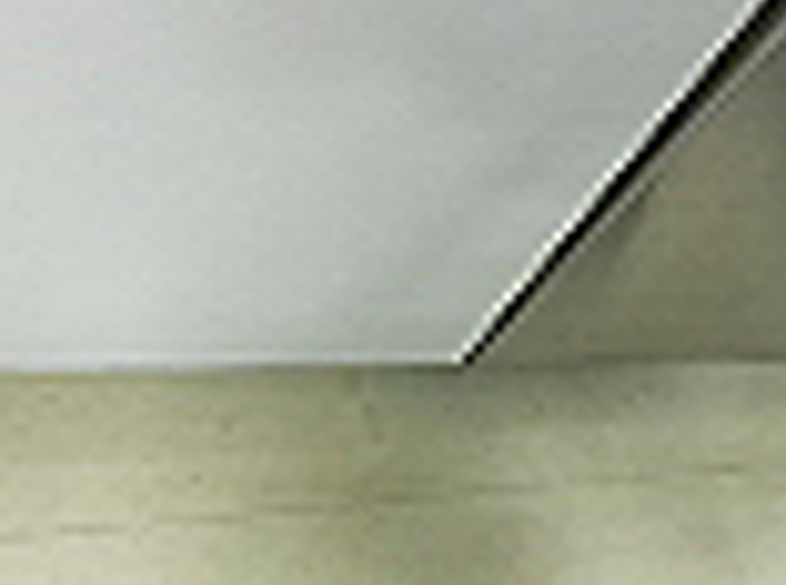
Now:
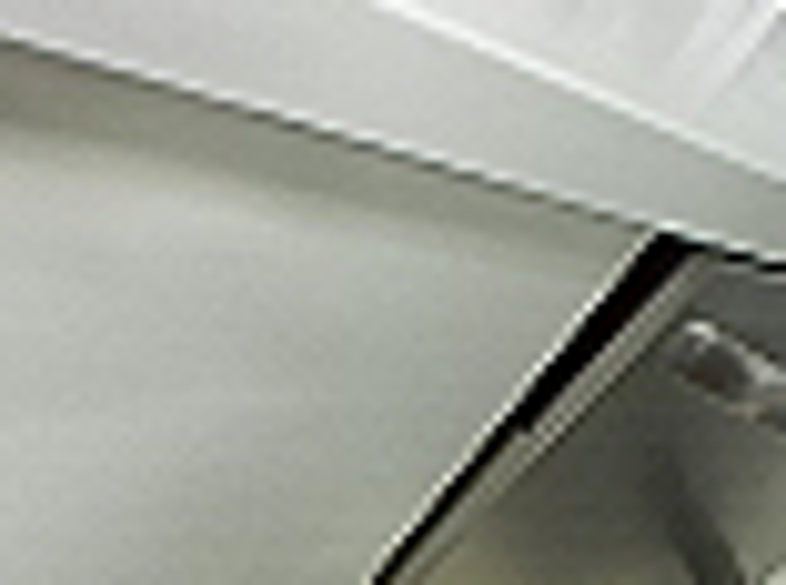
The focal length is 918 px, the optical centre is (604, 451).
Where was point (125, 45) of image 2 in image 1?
out of view
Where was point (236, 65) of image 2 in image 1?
out of view
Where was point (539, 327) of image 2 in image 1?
out of view
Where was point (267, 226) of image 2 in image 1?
out of view
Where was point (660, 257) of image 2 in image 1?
out of view
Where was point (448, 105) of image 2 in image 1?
out of view
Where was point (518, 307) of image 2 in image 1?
out of view
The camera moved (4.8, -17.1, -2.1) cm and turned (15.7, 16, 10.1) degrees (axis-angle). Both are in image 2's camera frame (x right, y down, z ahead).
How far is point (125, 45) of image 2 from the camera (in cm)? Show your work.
In image 1: out of view, so can't triangulate
Depth ≈ 19.2 cm
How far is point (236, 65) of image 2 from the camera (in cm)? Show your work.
In image 1: out of view, so can't triangulate
Depth ≈ 20.9 cm
